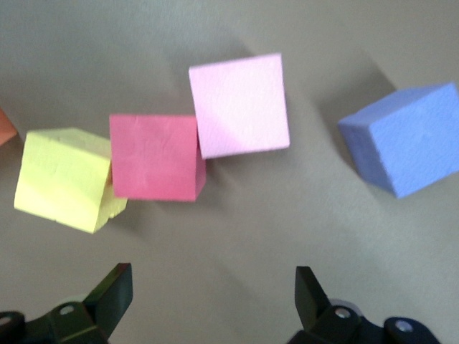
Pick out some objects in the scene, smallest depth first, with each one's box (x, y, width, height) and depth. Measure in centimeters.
- pink cube: [189, 54, 101, 104], 18.4 cm
- blue cube: [338, 82, 121, 116], 18.6 cm
- pink cube: [110, 114, 96, 87], 19.4 cm
- yellow cube: [14, 128, 113, 105], 19.9 cm
- orange cube: [0, 108, 17, 37], 24.4 cm

